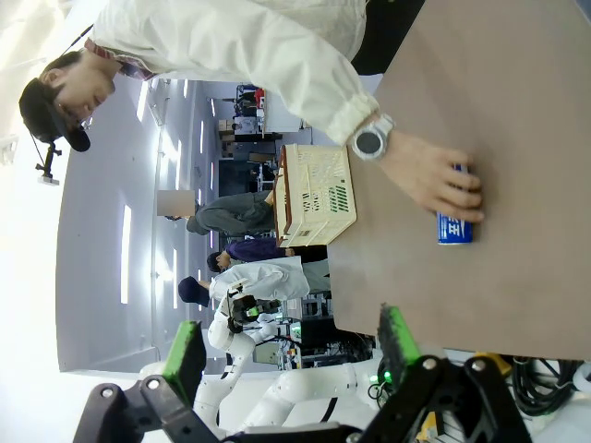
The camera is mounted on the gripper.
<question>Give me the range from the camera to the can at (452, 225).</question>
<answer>0.44 m</answer>
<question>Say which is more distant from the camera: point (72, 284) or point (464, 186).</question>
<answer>point (72, 284)</answer>
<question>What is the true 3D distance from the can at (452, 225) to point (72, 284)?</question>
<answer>2.62 m</answer>
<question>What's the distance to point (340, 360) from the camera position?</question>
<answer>3.49 m</answer>
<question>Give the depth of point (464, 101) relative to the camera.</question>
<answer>0.43 m</answer>
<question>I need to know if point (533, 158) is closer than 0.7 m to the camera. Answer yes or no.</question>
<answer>yes</answer>
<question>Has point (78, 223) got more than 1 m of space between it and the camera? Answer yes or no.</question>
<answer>yes</answer>
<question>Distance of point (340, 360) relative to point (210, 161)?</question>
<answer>3.82 m</answer>
